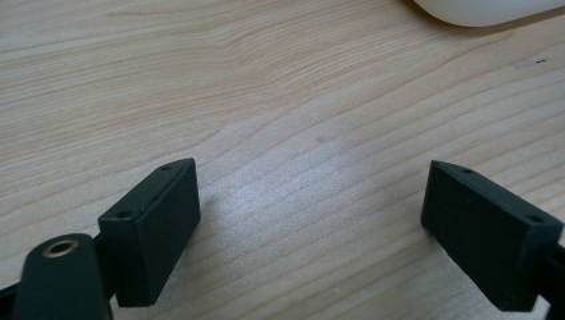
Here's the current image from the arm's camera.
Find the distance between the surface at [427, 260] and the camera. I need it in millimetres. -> 98 millimetres
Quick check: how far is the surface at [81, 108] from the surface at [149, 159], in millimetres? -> 43 millimetres
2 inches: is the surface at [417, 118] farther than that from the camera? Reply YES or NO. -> YES
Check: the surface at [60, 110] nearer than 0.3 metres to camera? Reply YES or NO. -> YES
